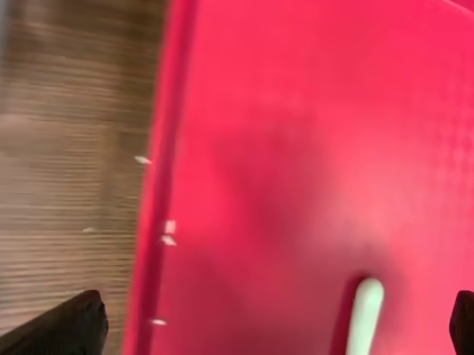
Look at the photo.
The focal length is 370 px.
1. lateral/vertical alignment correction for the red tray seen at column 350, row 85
Right 4.5 centimetres and up 2.4 centimetres.
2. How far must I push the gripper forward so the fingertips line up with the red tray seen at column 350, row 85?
16.9 centimetres.
